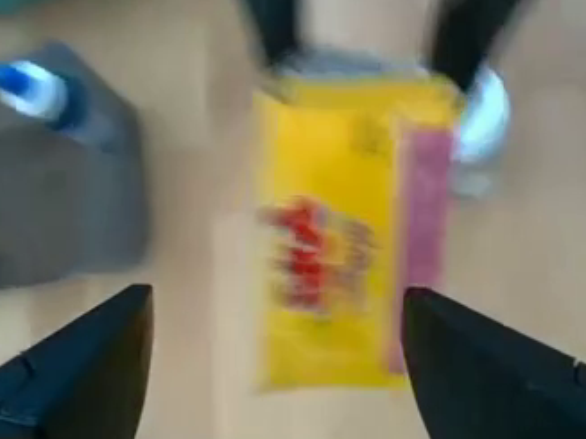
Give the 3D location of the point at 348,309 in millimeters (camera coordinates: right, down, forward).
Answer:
(11, 19, 125)

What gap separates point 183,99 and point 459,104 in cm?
28.8

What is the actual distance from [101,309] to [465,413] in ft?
0.186

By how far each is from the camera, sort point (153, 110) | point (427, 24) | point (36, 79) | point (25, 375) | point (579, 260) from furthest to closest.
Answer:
point (153, 110) > point (427, 24) > point (579, 260) > point (36, 79) > point (25, 375)

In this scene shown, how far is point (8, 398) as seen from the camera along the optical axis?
61 millimetres

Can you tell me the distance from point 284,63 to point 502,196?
0.227 m

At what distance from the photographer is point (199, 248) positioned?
1.227ft

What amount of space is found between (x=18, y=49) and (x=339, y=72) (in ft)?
1.274

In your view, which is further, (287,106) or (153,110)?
(153,110)

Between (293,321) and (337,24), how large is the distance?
284 millimetres

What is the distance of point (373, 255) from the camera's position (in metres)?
0.122

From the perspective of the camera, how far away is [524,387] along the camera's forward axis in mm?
72

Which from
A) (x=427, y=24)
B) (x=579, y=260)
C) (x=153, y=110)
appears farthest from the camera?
(x=153, y=110)

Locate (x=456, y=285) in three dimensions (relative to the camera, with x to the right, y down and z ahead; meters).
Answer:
(0.089, 0.037, 0.336)

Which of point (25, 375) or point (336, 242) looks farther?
point (336, 242)

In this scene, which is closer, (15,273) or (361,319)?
(361,319)

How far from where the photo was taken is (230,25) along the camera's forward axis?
38.7 cm

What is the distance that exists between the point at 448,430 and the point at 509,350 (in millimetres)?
18

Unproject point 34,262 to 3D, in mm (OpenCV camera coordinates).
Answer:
(-188, 31, 402)

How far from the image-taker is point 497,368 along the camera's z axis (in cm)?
7.8

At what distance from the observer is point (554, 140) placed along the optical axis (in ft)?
1.090

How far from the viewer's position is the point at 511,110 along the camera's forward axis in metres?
0.339

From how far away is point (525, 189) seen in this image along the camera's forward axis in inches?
13.12
